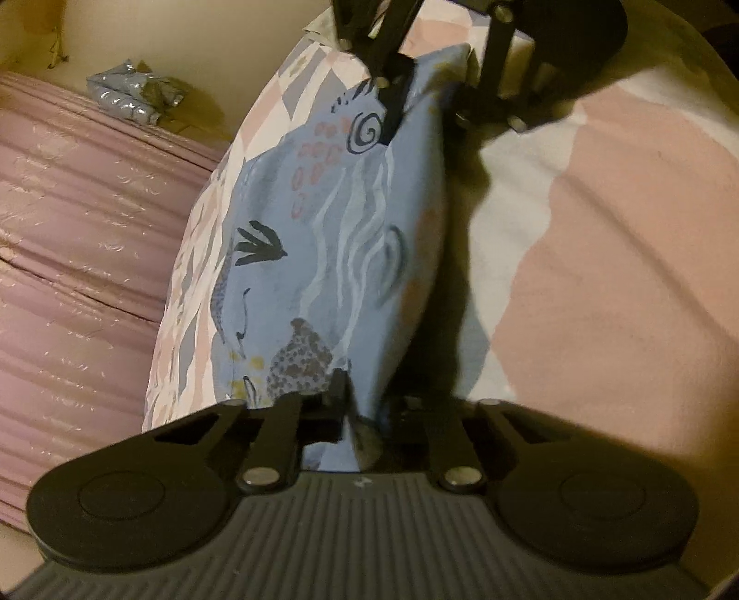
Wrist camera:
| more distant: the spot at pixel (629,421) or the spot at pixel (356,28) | spot at pixel (356,28) |
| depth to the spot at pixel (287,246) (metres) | 0.19 |
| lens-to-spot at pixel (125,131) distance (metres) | 1.49 |
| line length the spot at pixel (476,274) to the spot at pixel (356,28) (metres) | 0.12 |
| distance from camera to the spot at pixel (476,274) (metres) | 0.12 |
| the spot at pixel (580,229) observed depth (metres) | 0.09 |
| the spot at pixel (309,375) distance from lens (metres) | 0.15 |
